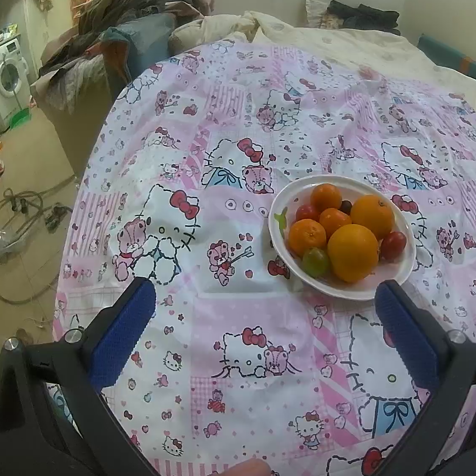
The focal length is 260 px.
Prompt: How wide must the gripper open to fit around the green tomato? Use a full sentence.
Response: A grasp on the green tomato requires a jaw opening of about 2.9 centimeters.

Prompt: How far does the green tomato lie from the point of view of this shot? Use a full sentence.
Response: Along the camera's viewing axis, the green tomato is 26.7 centimeters out.

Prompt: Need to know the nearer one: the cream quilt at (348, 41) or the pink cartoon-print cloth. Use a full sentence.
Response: Of the pink cartoon-print cloth and the cream quilt, the one nearer the lens is the pink cartoon-print cloth.

